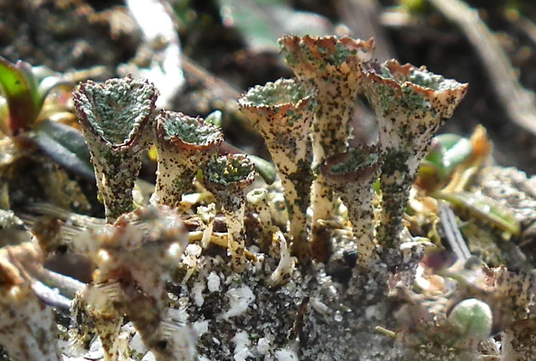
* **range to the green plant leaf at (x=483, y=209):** 7.2cm
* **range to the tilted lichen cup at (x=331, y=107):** 6.1cm
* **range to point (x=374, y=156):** 5.6cm
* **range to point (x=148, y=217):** 4.8cm
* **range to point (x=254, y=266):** 6.2cm
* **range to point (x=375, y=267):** 6.3cm
